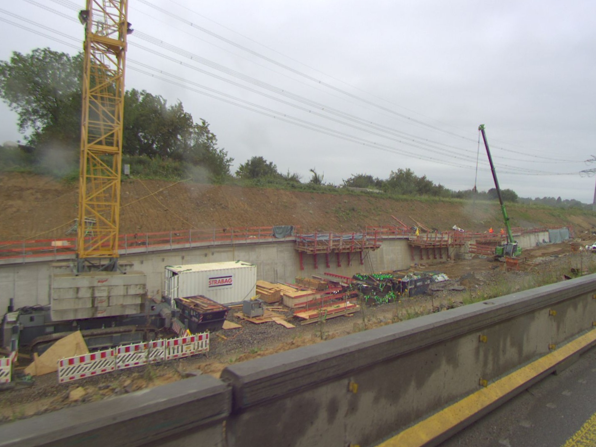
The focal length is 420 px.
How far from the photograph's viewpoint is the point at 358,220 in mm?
56319

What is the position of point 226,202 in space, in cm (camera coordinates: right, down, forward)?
(-793, -224, 4666)

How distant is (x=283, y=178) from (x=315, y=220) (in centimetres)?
2311

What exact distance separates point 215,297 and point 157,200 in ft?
57.0

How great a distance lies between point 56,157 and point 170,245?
27.2 metres

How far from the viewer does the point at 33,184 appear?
4403 centimetres

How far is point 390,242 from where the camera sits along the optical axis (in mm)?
53076

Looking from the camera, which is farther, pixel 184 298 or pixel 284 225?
pixel 284 225

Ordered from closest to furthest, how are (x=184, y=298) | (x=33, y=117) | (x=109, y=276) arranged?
(x=109, y=276)
(x=184, y=298)
(x=33, y=117)

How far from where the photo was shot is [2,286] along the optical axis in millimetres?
27122

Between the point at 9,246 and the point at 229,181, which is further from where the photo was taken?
the point at 229,181

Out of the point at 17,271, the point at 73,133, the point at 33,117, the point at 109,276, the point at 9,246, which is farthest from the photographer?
the point at 73,133

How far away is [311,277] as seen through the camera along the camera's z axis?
143 feet

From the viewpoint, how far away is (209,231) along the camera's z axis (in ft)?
128

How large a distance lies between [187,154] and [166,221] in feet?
78.8

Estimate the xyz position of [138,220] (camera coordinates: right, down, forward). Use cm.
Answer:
(-1452, -20, 3780)

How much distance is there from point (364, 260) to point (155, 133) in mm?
32941

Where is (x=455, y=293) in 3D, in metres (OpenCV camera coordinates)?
(13.10, 5.60, 34.82)

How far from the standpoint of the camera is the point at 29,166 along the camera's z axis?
4834cm

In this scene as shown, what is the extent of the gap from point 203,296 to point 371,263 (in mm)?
28365

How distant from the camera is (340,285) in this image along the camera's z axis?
3561 cm

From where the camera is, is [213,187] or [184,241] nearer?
[184,241]

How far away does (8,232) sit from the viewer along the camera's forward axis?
3073cm
